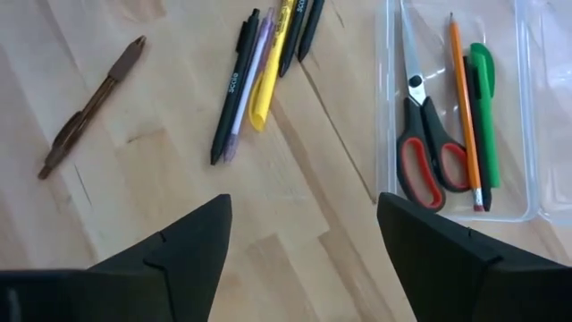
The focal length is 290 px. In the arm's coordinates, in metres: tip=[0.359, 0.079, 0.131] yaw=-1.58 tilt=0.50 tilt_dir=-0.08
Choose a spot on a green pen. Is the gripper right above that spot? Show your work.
Green pen: at (483, 116)
Spot straight below the gripper: (291, 205)
Error right in the picture ≈ 0.177 m
Error up in the picture ≈ 0.081 m
Picture right, in the arm's axes = (cos(yaw), sin(yaw)) = (cos(-1.58), sin(-1.58)) = (-0.009, -1.000)
Picture up, in the arm's axes = (-sin(yaw), cos(yaw)) = (1.000, -0.009)
Move = error right · picture right + error up · picture up = 0.177 · (-0.009, -1.000) + 0.081 · (1.000, -0.009) = (0.079, -0.178) m
Goal = tip + move = (0.359, 0.079) + (0.079, -0.178) = (0.438, -0.099) m
Distance to move = √(0.079² + (-0.178)²) = 0.195 m
Lined up (within 0.02 m)? 0.195 ≥ 0.02, so no
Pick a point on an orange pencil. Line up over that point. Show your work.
Orange pencil: at (463, 98)
Spot straight below the gripper: (291, 205)
Error right in the picture ≈ 0.159 m
Error up in the picture ≈ 0.097 m
Picture right, in the arm's axes = (cos(yaw), sin(yaw)) = (cos(-1.58), sin(-1.58)) = (-0.009, -1.000)
Picture up, in the arm's axes = (-sin(yaw), cos(yaw)) = (1.000, -0.009)
Move = error right · picture right + error up · picture up = 0.159 · (-0.009, -1.000) + 0.097 · (1.000, -0.009) = (0.096, -0.160) m
Goal = tip + move = (0.359, 0.079) + (0.096, -0.160) = (0.455, -0.081) m
Distance to move = √(0.096² + (-0.160)²) = 0.187 m
Lined up before the move (within 0.02 m)? 0.187 ≥ 0.02, so no
